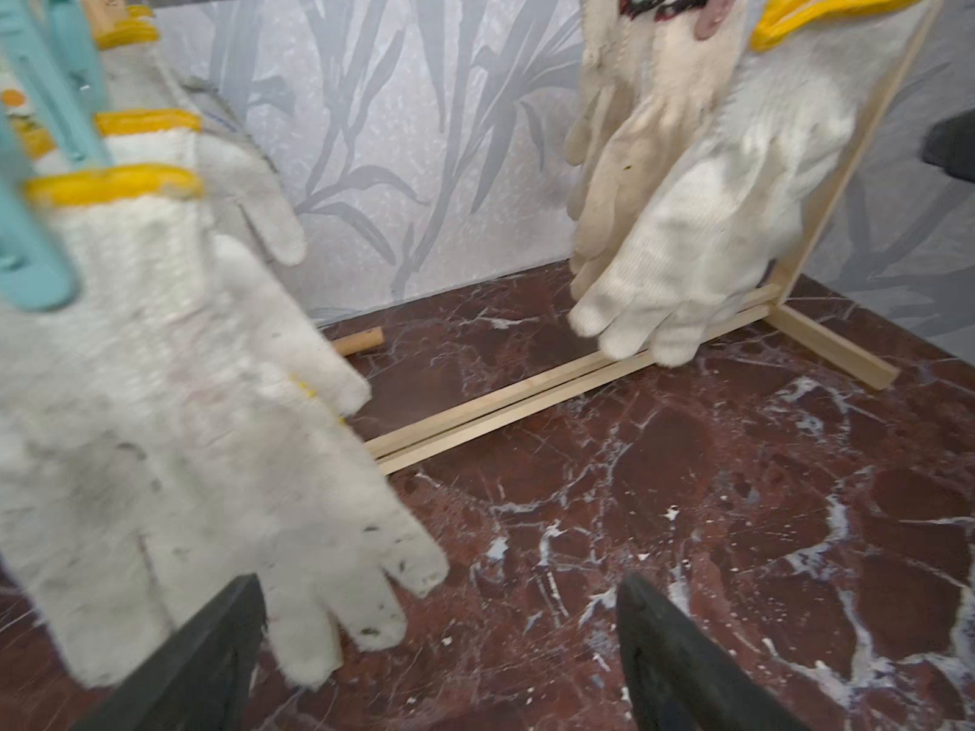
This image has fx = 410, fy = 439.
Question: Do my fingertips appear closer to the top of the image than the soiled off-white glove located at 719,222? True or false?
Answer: False

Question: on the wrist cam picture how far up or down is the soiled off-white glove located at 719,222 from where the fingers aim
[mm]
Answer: up 50

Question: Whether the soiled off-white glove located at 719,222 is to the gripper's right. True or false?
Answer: True

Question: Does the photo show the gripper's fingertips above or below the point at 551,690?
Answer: Above

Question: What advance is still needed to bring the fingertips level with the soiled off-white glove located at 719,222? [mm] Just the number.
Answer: 181

